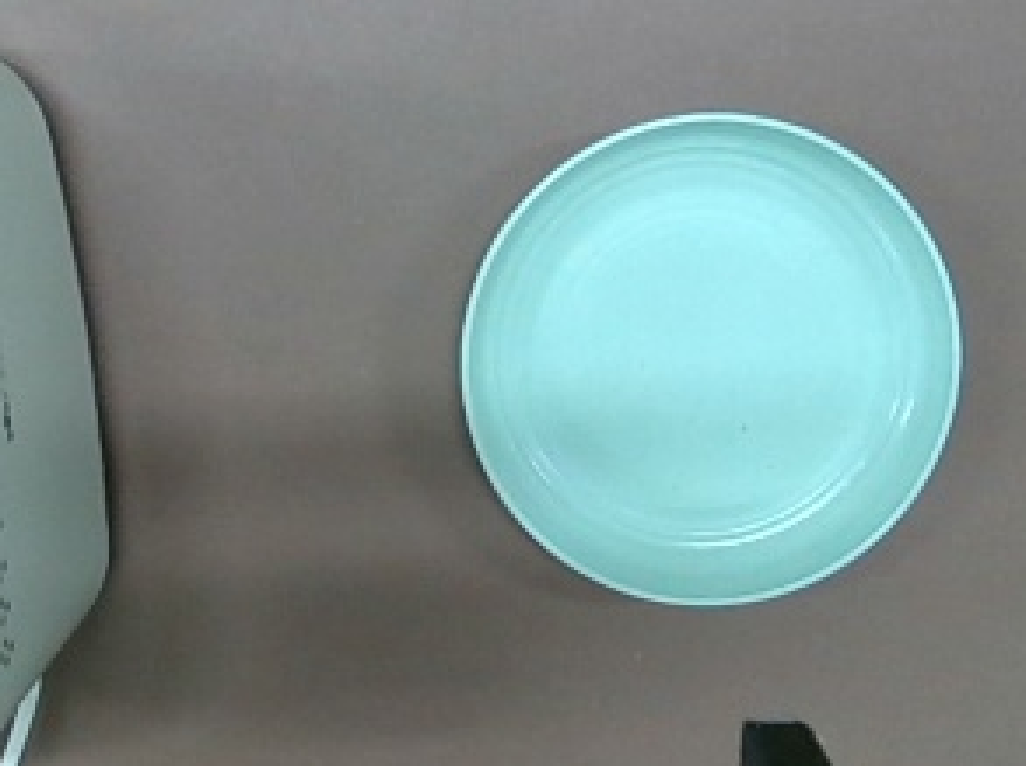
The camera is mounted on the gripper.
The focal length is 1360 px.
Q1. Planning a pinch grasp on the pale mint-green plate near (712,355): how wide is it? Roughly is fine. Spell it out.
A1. Twenty centimetres

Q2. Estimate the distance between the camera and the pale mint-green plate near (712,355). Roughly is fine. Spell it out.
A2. Fifty-six centimetres

